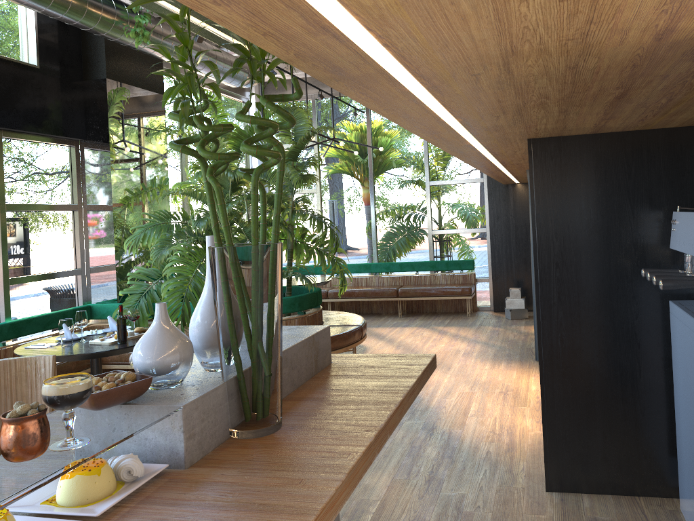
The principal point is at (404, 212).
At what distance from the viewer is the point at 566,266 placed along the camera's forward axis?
11.2ft

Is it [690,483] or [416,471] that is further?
[416,471]

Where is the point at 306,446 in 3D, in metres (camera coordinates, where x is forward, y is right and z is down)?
(1.54, -0.25, 0.60)

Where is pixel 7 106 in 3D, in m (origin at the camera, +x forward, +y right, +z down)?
(5.63, -3.71, -0.99)

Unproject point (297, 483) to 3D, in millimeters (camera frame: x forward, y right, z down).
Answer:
(1327, -235, 597)

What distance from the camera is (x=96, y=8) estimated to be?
5463mm

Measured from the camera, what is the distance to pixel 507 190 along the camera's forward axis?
31.3ft

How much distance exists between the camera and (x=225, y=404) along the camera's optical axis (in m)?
1.62

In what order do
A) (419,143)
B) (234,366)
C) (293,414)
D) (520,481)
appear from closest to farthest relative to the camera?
1. (234,366)
2. (293,414)
3. (520,481)
4. (419,143)

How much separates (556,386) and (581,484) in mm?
565

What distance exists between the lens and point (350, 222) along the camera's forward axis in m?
10.4

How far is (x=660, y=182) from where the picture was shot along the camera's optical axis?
10.8ft

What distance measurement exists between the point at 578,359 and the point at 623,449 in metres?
0.54

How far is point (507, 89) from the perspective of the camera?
201 cm

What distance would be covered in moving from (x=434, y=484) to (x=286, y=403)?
207 cm

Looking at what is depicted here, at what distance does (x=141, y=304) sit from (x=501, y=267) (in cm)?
542

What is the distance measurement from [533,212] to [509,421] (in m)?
1.98

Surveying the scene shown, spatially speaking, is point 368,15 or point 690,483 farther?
point 690,483

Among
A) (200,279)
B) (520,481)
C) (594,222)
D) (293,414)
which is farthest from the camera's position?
(200,279)

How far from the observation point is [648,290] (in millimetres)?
3316

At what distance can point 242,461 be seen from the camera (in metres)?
1.46

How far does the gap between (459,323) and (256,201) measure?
24.6 ft

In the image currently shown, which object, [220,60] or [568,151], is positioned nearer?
[568,151]
